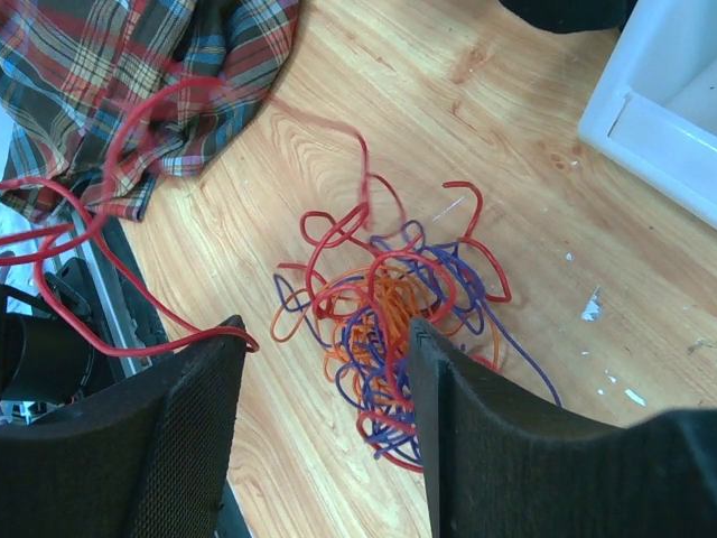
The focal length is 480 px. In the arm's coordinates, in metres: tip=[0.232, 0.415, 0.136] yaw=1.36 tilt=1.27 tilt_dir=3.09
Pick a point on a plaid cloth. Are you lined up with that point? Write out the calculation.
Plaid cloth: pixel (80, 55)
Spot straight below the gripper: (447, 377)
Gap right in the picture ≈ -0.231 m
Gap up in the picture ≈ 0.237 m
Picture right, in the arm's axes = (cos(yaw), sin(yaw)) = (cos(1.36), sin(1.36)) = (0.209, 0.978)
Picture up, in the arm's axes = (-sin(yaw), cos(yaw)) = (-0.978, 0.209)
Move = gap right · picture right + gap up · picture up = -0.231 · (0.209, 0.978) + 0.237 · (-0.978, 0.209) = (-0.280, -0.176) m
New position = tip + move = (0.232, 0.415) + (-0.280, -0.176) = (-0.048, 0.239) m
Distance to move = √((-0.280)² + (-0.176)²) = 0.331 m
Lined up (within 0.02 m)? 0.331 ≥ 0.02, so no
